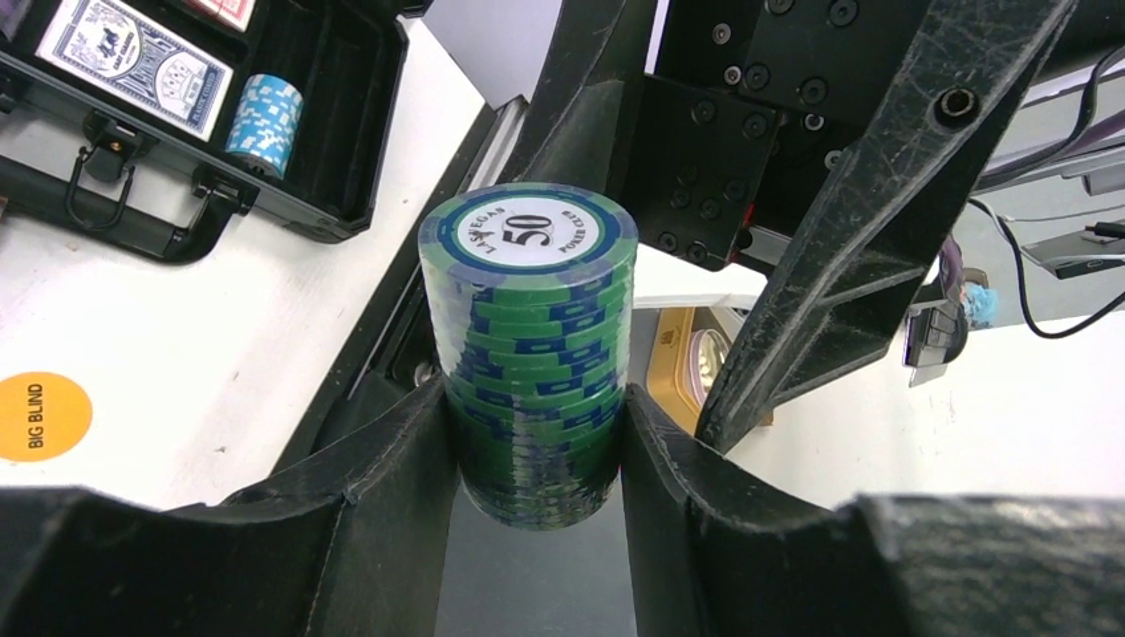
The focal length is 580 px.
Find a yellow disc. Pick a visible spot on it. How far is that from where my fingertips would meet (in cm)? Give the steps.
Where the fingertips would meet: at (539, 391), depth: about 14.9 cm
Yellow disc: at (44, 401), depth: about 31.3 cm
Forward = object depth - fingertip depth = 31.3 - 14.9 = 16.4 cm
Right of the fingertips: about -27.9 cm
Down from the fingertips: about 2.5 cm
Total distance = sqrt(forward^2 + right^2 + down^2) = sqrt(16.4^2 + (-27.9)^2 + 2.5^2) = 32.5 cm
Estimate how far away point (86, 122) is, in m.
0.323
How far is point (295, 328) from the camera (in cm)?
43.6
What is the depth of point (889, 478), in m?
1.883
